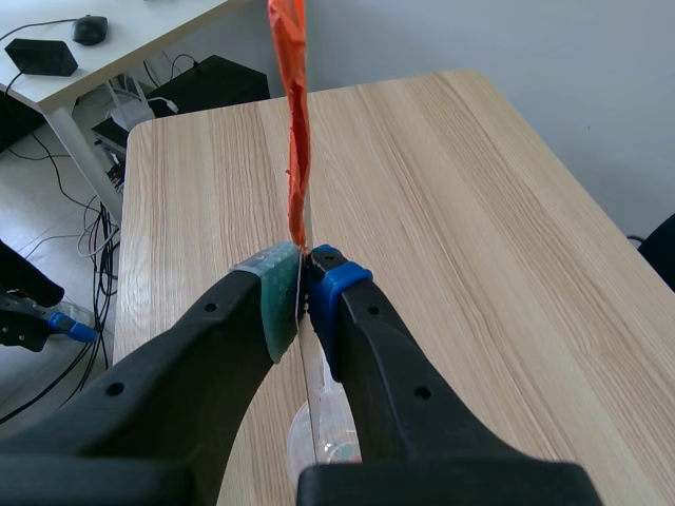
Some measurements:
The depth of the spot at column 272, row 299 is 10.5 centimetres.
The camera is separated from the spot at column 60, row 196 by 176.9 centimetres.
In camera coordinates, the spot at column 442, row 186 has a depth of 56.4 centimetres.
